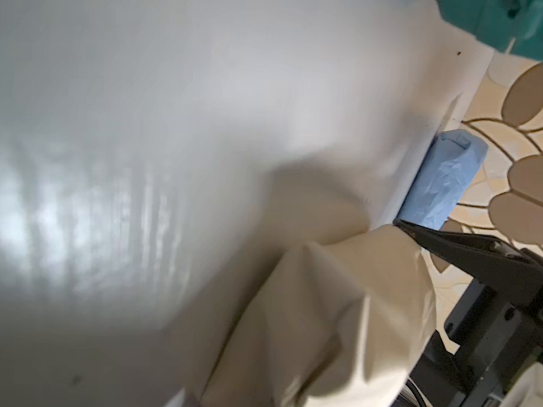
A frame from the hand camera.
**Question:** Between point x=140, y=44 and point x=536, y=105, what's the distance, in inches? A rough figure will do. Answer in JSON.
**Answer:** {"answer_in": 28}

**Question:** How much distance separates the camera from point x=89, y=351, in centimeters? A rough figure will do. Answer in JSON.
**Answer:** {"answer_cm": 5}

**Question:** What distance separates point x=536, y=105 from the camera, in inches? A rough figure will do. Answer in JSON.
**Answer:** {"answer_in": 23}

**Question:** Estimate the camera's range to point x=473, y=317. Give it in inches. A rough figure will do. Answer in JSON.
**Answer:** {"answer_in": 10}

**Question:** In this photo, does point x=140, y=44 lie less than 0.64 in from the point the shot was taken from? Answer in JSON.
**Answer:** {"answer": false}

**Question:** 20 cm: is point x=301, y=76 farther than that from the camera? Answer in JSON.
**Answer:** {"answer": false}

